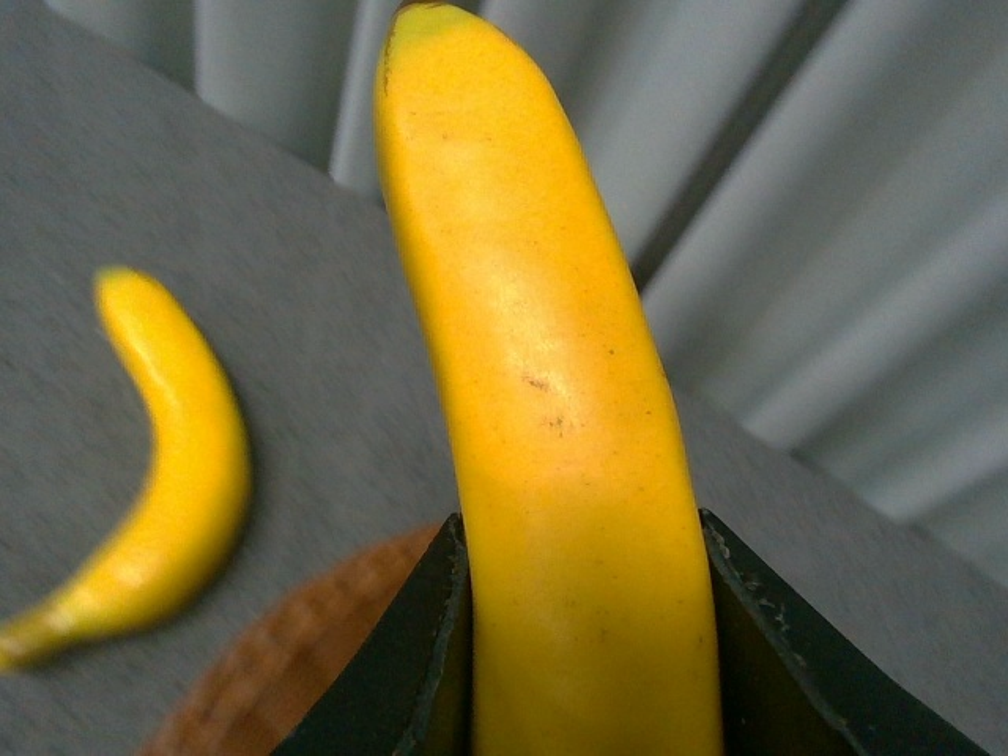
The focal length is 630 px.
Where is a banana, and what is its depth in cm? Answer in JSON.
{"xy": [596, 641], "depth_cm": 7.3}
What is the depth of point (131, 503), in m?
0.279
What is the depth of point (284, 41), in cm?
42.6
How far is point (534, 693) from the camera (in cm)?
7.4
